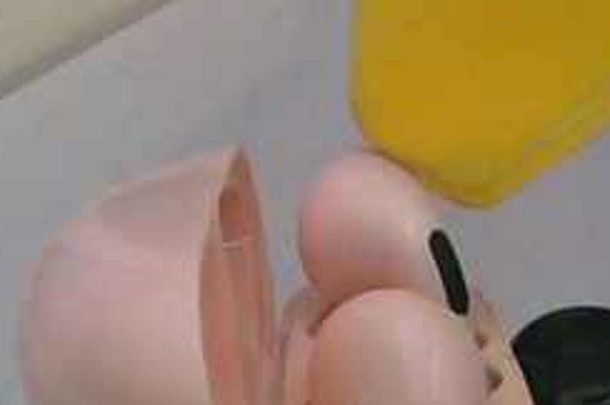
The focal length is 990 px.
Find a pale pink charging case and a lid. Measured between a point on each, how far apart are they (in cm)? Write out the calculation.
Pale pink charging case: at (166, 378), depth: about 6.4 cm
Lid: at (148, 296), depth: about 6.6 cm
Difference in the image plane: about 0.5 cm
Depth difference = 6.6 - 6.4 = 0.2 cm
Straight-line distance = sqrt(difference in the image plane^2 + depth difference^2) = sqrt(0.5^2 + 0.2^2) = 0.5 cm
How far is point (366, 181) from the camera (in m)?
0.09
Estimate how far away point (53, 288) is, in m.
0.07
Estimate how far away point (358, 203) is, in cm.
8.3
